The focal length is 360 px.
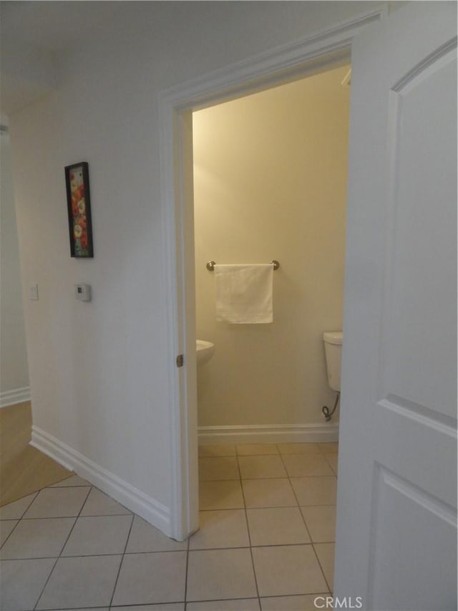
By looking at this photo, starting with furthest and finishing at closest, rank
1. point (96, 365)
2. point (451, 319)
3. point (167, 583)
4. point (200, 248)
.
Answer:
point (200, 248)
point (96, 365)
point (167, 583)
point (451, 319)

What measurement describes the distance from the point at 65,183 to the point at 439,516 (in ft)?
7.02

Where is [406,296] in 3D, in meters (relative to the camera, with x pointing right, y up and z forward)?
(0.43, 0.02, 0.88)

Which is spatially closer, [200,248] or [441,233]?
[441,233]

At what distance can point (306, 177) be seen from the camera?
7.69 ft

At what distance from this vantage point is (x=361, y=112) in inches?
37.2

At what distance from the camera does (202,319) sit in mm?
2461

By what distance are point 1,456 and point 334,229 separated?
2.69 meters

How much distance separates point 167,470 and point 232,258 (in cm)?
134

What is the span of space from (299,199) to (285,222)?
170mm

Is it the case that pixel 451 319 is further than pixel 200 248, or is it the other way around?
pixel 200 248

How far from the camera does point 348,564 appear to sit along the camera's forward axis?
1.11 m

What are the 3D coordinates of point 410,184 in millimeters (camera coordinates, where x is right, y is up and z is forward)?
(430, 287, 854)

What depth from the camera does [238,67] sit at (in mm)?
1233

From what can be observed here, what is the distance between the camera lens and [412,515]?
0.91 meters

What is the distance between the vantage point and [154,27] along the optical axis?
1.46 m

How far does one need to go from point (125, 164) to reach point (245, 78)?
680mm

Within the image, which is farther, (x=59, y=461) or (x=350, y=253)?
(x=59, y=461)

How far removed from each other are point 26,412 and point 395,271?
3245mm

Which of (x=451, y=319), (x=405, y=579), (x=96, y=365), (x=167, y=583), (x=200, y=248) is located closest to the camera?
(x=451, y=319)

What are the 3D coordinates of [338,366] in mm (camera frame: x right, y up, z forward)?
(704, -392, 2322)

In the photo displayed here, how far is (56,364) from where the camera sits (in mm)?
2271

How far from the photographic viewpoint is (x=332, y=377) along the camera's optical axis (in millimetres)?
2377
